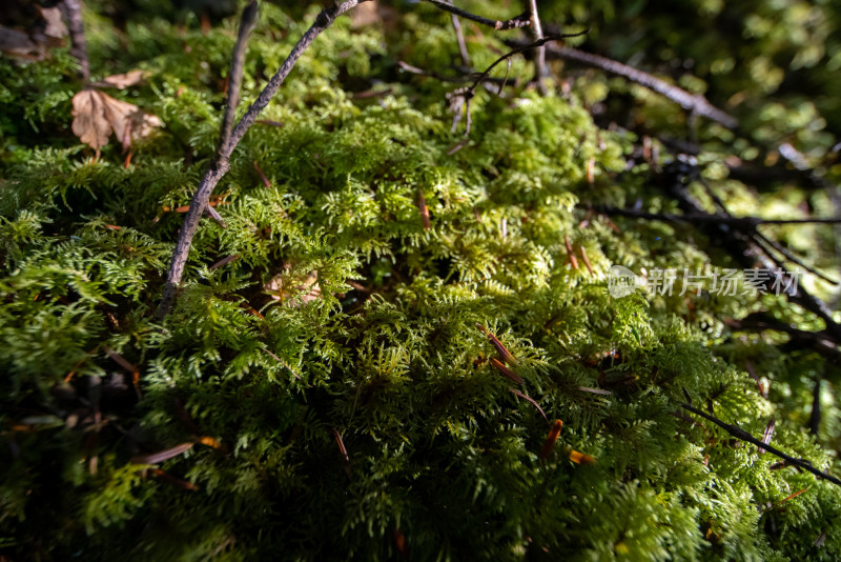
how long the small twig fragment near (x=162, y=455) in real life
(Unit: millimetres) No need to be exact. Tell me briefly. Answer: About 16 mm.
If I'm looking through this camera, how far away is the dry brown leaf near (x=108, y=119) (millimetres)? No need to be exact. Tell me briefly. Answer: About 175 mm.
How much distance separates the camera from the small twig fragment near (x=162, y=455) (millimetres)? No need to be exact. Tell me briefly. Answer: 116 mm or so.
